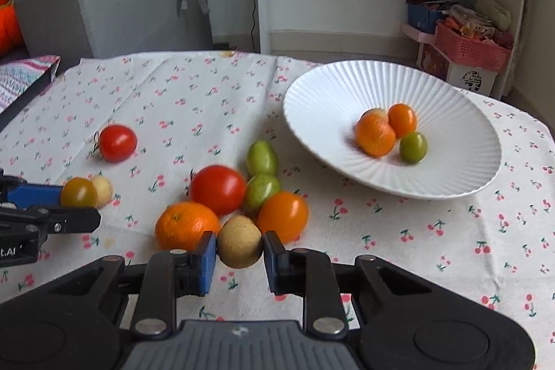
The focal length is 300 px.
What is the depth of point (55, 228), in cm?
15.0
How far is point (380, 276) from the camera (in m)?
0.075
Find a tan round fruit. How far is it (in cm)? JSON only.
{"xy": [239, 241], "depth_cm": 13.9}
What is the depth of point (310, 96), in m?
0.281
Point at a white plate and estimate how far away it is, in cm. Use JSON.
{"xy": [322, 87], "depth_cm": 29.3}
